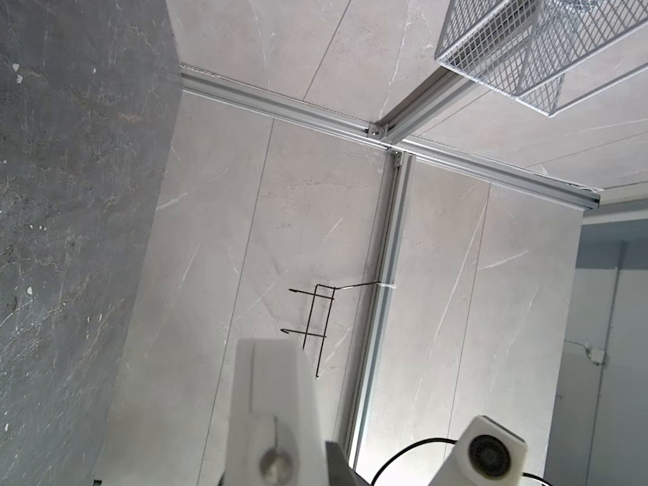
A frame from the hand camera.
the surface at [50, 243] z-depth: 291 mm
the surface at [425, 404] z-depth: 842 mm
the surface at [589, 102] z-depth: 598 mm
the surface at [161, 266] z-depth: 717 mm
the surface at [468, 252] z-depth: 887 mm
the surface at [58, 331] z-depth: 337 mm
